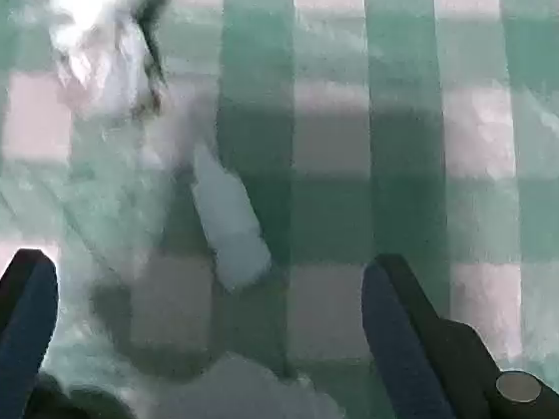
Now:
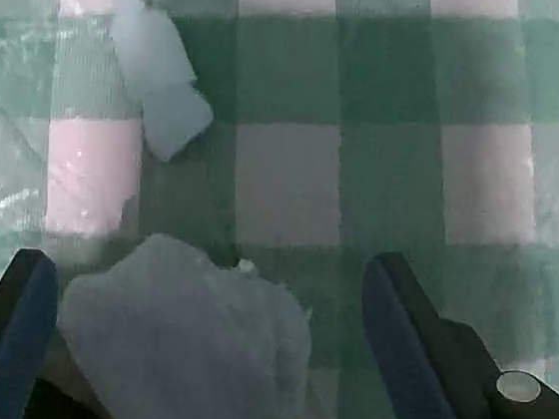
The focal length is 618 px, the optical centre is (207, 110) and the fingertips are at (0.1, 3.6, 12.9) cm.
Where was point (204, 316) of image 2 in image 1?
[270, 417]
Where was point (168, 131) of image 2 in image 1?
[235, 268]
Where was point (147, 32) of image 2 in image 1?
[219, 186]
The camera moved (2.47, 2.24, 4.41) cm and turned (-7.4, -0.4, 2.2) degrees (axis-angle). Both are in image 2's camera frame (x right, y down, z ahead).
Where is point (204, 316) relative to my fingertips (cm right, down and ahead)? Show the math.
In image 1: (270, 417)
Lens distortion: too large to triangulate
Estimated depth ≈ 13.2 cm
Right of the camera ≈ -0.1 cm
Down from the camera ≈ 4.6 cm
From the fingertips = (right, down, depth) − fingertips = (-0.1, 4.6, 13.2) − (0.1, 3.6, 12.9) = (-0.2, 1.0, 0.3) cm
Is that point where the fingertips would close? yes
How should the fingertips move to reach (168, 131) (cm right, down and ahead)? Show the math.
In image 1: (235, 268)
Lens distortion: small
Without the rotation = (235, 268) rotated by (7.4, 0.4, -2.2) degrees = (243, 184)
Disparity in x = 243 − 168 = 75 px
Pixels from centre = 243 − 207 = 36 px
Depth = (focal length × move right − pixels from centre × move ahead) / disparity = (618 × 2.47 − 36 × 4.41) / 75 = (1526.46 − 158.76) / 75 = 1367.7 / 75 = 18.2 cm
Right of the camera = (x − centre x) × depth / focal length = (168 − 207) × 18.2 / 618 = -1.1 cm
Down from the camera = (y − centre y) × depth / focal length = (131 − 110) × 18.2 / 618 = 0.6 cm
From the fingertips = (right, down, depth) − fingertips = (-1.1, 0.6, 18.2) − (0.1, 3.6, 12.9) = (-1.2, -3.0, 5.3) cm
Is that point where the fingertips would close? no
